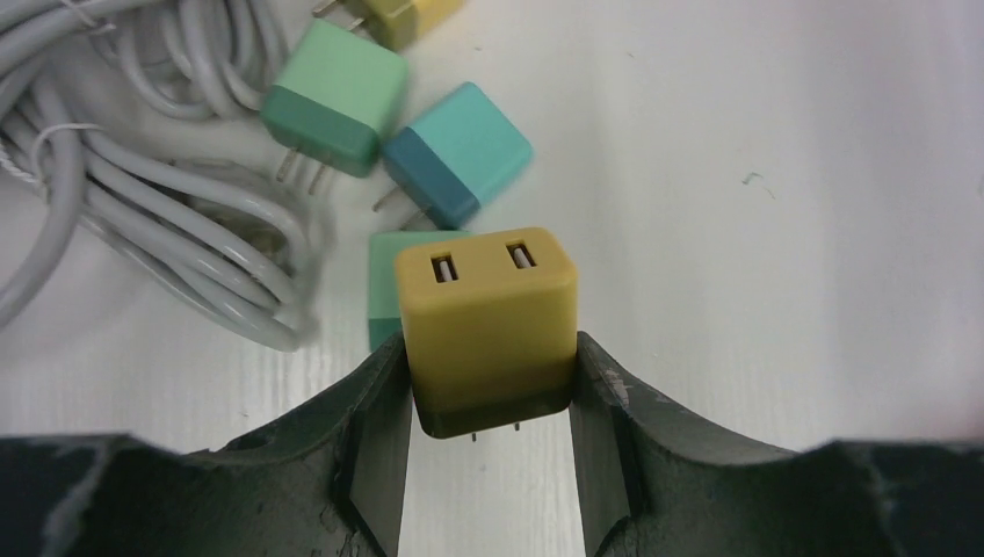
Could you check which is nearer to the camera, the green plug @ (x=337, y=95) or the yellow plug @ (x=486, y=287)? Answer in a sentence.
Out of the green plug @ (x=337, y=95) and the yellow plug @ (x=486, y=287), closest to the camera is the yellow plug.

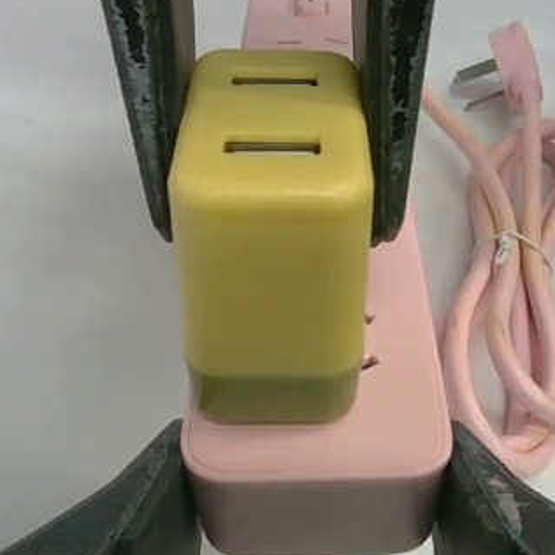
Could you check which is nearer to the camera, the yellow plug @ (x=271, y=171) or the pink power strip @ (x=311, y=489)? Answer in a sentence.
Out of the yellow plug @ (x=271, y=171) and the pink power strip @ (x=311, y=489), closest to the camera is the yellow plug.

